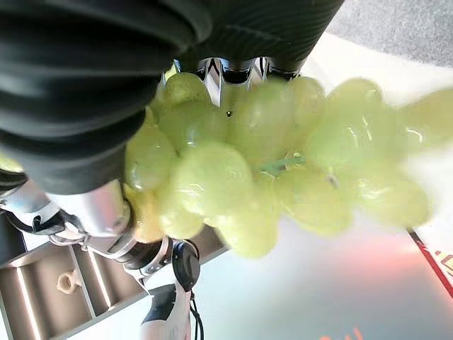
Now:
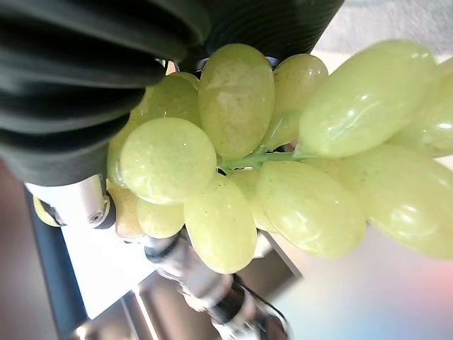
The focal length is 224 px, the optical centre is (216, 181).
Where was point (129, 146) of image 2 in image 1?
moved
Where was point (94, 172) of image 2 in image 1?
on the gripper
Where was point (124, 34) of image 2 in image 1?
on the gripper
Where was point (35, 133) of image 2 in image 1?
on the gripper
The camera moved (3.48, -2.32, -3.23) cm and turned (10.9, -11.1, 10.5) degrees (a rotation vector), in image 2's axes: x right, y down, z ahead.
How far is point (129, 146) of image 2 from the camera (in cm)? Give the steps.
Match in image 1: it moved, so can't triangulate
Depth: about 7.7 cm
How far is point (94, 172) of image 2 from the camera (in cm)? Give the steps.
Match in image 1: it moves with the camera, so can't triangulate
Depth: about 10.7 cm
